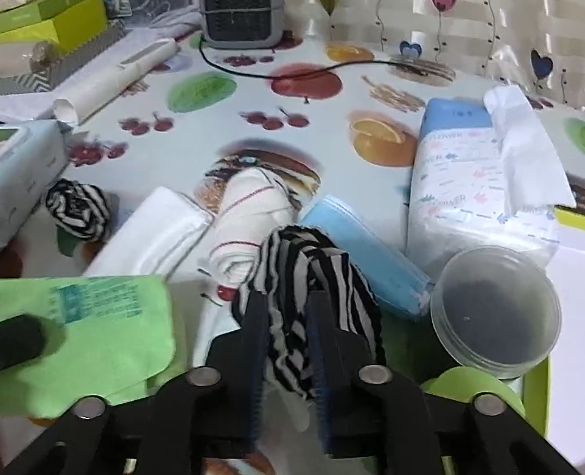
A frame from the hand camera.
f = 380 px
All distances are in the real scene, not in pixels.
The segment joining pixel (386, 178) and pixel (269, 444) has a length of 22 cm.
The 3D distance between pixel (364, 107) and pixel (495, 301) comes to 27 cm.
The distance from pixel (215, 256) to pixel (167, 464) is 16 cm.
Of the two, pixel (386, 178) and pixel (269, 444), the farther is pixel (386, 178).
